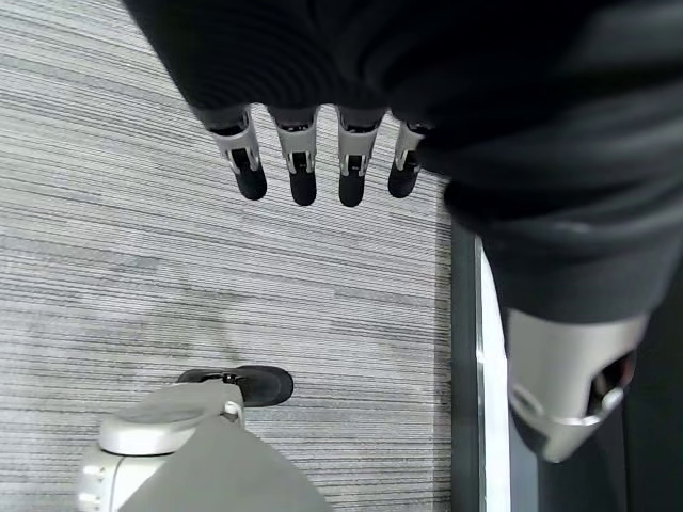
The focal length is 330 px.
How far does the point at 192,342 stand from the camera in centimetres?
58.4

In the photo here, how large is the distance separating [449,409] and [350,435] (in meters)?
0.229

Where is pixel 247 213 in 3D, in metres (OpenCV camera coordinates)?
(-0.200, -0.122, 0.653)

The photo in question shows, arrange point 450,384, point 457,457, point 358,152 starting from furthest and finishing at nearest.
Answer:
point 450,384 > point 457,457 > point 358,152

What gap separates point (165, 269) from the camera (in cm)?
58.8

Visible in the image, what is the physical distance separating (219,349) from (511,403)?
1.956 ft

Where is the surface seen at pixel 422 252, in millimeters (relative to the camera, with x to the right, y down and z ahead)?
(169, -55, 774)

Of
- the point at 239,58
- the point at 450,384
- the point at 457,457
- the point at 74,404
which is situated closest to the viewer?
the point at 239,58

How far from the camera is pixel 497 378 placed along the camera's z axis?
1.923ft

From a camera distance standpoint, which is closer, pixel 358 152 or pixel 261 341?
pixel 358 152

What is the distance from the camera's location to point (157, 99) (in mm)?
629

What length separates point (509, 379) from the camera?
0.230 feet

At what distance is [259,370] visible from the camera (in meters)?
0.589

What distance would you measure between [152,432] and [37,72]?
0.697 m

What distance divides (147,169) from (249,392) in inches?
17.22

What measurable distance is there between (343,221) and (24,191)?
544mm

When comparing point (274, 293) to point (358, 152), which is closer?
point (358, 152)

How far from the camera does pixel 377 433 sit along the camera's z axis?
0.665 m

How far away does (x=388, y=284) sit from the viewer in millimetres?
731

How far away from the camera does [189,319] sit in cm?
58.8

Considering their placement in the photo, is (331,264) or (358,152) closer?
(358,152)

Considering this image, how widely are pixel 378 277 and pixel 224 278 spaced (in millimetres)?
313

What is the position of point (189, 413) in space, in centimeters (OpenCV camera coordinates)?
(-13.4, 11.6, 28.1)
